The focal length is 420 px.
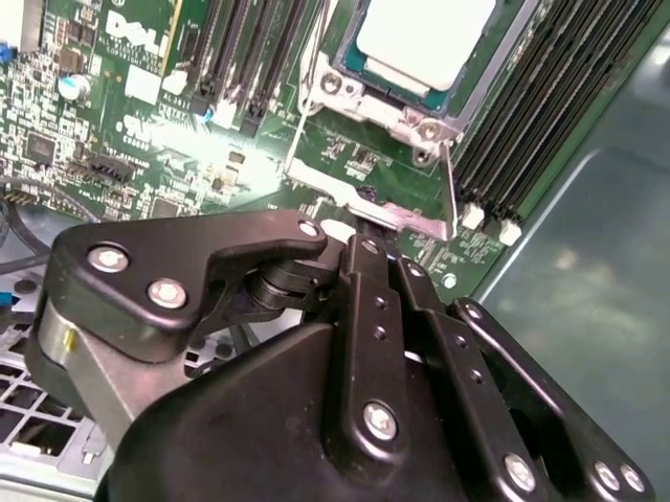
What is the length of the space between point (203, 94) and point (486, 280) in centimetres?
16.3

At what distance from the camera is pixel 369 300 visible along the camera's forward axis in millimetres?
92

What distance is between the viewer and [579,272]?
0.542ft

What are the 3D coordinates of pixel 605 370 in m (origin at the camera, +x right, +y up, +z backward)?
(0.092, -0.041, -0.139)

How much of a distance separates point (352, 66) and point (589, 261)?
0.399ft

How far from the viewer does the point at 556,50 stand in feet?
0.550

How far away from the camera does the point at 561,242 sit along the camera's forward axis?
0.181 meters

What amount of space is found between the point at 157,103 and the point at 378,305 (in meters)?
0.140

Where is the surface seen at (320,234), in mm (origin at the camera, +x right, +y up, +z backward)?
(-3, 4, -115)

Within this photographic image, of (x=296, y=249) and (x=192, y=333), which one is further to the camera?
(x=296, y=249)

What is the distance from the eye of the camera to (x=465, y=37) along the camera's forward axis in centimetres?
15.9

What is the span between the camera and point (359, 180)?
0.636 ft

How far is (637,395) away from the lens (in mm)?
126

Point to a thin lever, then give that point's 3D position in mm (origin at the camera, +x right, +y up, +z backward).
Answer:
[450,182], at (52, 29, -183)

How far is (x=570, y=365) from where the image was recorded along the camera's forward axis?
0.153m

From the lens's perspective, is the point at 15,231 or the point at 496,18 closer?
the point at 496,18

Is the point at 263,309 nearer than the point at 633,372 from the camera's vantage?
Yes

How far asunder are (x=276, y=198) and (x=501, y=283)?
12.0 centimetres

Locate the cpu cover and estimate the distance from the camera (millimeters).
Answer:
(484, 86), 173 millimeters
